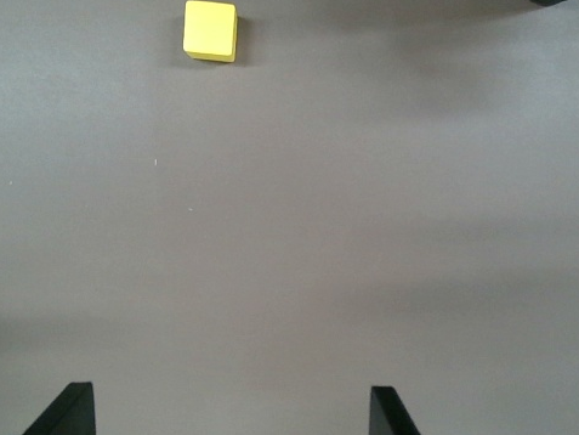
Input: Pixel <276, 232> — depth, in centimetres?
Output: Approximately 56.4 cm.
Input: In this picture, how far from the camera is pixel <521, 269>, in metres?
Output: Approximately 0.588 m.
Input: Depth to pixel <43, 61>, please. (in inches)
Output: Approximately 20.3 in.
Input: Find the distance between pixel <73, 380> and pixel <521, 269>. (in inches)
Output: Approximately 23.0 in.
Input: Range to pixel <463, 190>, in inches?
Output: Approximately 22.3 in.
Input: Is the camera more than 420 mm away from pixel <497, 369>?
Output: Yes.
